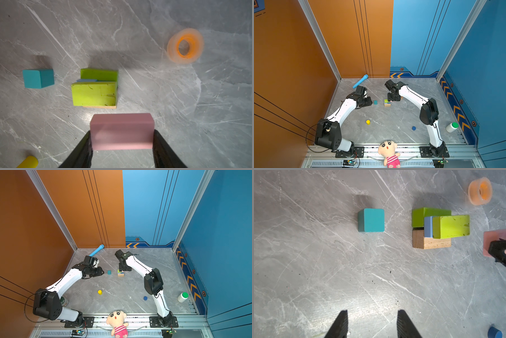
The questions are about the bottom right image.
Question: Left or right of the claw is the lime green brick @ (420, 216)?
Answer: right

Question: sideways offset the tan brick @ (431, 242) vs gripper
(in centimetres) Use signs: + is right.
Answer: +9.8

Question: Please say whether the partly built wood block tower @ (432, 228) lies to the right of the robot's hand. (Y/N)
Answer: Y.

